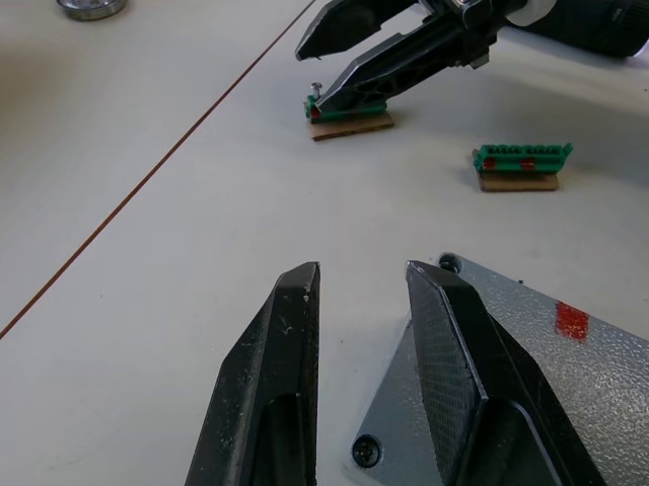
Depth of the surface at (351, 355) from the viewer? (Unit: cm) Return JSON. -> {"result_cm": 17.1}
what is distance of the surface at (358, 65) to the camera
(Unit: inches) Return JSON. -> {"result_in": 8.5}
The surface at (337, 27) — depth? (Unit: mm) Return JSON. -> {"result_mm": 217}
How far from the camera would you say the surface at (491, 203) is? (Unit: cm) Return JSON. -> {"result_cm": 21.7}
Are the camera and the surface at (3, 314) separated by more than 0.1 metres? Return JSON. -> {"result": true}
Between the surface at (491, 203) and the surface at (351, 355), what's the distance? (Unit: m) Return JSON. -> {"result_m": 0.115}
